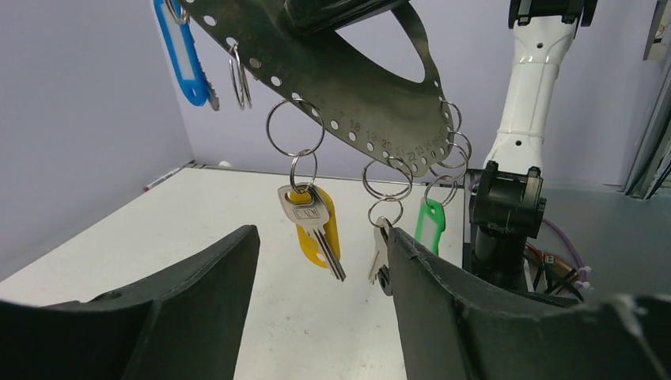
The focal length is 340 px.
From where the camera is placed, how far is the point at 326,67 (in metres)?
0.14

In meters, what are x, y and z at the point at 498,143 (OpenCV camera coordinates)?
(0.201, -0.061, 0.414)

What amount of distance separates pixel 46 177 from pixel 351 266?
59.1 centimetres

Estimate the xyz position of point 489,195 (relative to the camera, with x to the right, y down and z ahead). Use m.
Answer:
(0.186, 0.002, 0.408)

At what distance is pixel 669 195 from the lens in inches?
24.05

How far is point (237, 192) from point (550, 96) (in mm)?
598

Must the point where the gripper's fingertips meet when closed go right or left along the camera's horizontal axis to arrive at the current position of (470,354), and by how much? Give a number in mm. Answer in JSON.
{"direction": "right", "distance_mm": 28}

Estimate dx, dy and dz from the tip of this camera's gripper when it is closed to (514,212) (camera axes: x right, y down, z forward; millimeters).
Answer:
(215, 4, 245)

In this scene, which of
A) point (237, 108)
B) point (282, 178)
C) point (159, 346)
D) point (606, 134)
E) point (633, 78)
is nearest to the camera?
point (159, 346)

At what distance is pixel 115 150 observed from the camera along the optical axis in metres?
0.75

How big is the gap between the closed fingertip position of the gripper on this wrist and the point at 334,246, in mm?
13

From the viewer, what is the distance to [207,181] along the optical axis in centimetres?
81.9

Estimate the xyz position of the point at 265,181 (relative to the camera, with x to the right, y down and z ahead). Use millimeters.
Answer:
(-157, -29, 793)

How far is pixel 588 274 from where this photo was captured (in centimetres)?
46.0

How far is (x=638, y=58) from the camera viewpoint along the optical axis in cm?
56.1

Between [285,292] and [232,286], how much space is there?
15.06 inches

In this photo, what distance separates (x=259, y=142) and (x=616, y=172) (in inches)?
30.35

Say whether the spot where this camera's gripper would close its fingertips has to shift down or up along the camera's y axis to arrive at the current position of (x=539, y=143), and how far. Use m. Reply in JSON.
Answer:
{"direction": "up", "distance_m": 0.076}

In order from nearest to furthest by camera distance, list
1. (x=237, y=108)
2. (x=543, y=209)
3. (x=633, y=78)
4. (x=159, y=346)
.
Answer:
(x=159, y=346) < (x=543, y=209) < (x=633, y=78) < (x=237, y=108)

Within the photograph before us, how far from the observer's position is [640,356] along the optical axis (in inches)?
1.18

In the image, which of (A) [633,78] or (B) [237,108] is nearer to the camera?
(A) [633,78]

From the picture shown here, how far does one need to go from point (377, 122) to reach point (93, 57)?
772mm

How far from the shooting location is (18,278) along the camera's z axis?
55.1 cm

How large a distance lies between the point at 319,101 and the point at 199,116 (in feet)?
2.85

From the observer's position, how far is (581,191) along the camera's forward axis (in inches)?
25.47

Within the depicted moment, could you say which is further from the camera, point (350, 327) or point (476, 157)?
point (476, 157)

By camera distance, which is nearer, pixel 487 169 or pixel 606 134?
pixel 487 169
